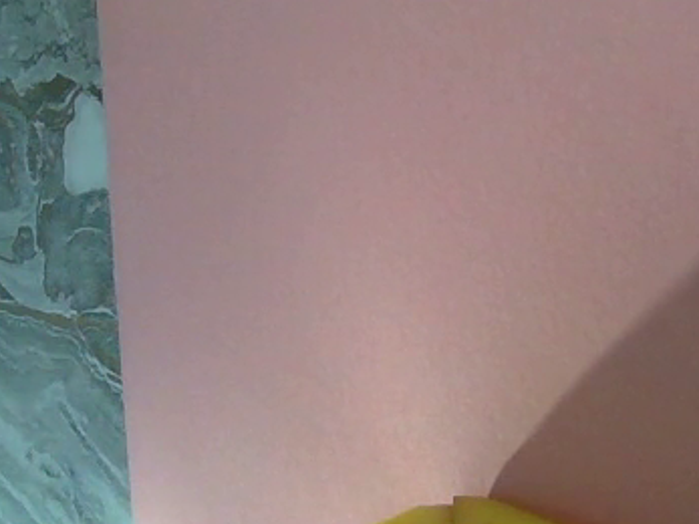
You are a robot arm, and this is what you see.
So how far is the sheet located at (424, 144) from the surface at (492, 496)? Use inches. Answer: 1.6in.
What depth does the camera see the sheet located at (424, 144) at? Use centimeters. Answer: 8.8cm.
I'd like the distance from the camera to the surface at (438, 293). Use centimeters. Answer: 9.1cm.
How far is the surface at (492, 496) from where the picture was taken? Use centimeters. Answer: 9.1cm.
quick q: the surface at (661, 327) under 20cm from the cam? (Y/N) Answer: Y.
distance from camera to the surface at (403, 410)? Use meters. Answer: 0.098m.
